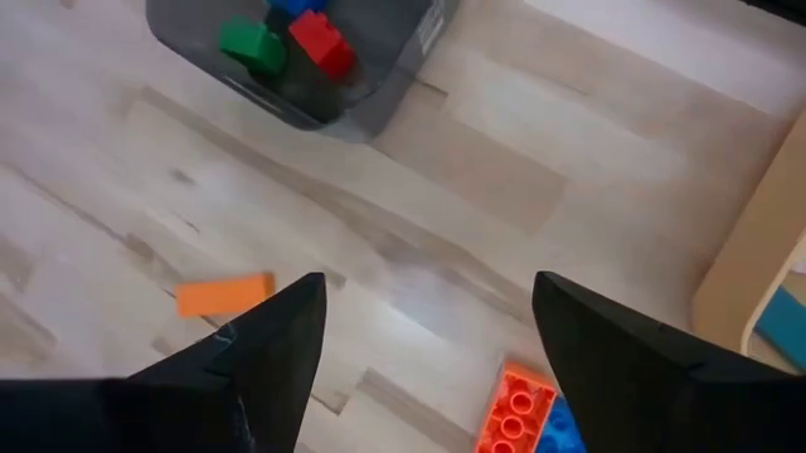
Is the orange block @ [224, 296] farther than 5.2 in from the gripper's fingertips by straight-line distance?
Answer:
yes
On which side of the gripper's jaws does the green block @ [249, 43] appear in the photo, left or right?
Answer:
left
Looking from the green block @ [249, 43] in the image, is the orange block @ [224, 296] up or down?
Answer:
down
